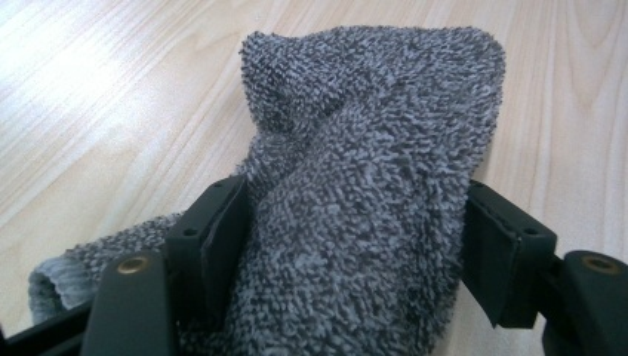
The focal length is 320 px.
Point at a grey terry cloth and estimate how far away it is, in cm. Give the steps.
Position in the image: (373, 100)
Edges: (238, 170), (461, 217)
Size in pixels = sqrt((461 - 238)**2 + (217 - 170)**2) = 228 px
Real size ~ 6.5 cm
Distance from the camera = focal length * real size / size in pixels = 320 * 6.5 / 228 = 9.1 cm
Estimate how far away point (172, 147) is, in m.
0.139
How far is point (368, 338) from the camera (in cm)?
6.2
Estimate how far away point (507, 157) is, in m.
0.131
